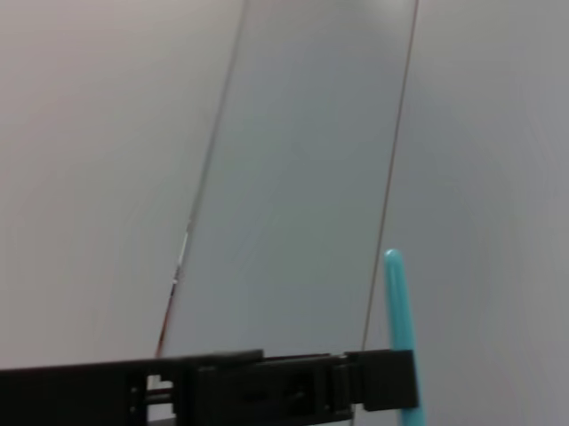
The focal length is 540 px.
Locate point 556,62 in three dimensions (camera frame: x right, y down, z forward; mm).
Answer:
(231, -132, 472)

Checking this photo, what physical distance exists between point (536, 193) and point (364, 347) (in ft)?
0.699

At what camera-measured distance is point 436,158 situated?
1.752 ft

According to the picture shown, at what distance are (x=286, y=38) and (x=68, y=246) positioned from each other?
1.414ft

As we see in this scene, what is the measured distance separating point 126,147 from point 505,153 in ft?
1.754

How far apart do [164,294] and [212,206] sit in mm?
151

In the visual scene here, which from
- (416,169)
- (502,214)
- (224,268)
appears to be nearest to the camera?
(502,214)

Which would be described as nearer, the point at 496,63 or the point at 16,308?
the point at 496,63

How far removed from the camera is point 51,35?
74.3 cm

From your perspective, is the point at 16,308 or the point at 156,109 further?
the point at 156,109

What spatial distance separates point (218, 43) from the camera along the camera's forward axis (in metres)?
0.904

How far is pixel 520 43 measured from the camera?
1.656ft

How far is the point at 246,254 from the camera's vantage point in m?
0.717

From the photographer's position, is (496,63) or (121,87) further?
(121,87)

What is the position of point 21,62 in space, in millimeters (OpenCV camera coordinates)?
(-353, -200, 715)

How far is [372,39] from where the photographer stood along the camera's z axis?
0.661m

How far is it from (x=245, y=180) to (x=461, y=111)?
0.341 m

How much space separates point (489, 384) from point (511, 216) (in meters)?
0.140

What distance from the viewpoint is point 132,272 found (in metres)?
0.788

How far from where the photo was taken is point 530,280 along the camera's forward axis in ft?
1.410

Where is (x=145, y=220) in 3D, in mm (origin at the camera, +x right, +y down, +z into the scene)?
(-216, 9, 804)

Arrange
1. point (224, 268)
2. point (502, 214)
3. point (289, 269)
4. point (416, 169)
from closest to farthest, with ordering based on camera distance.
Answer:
1. point (502, 214)
2. point (416, 169)
3. point (289, 269)
4. point (224, 268)

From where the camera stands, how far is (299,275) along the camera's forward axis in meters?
0.629
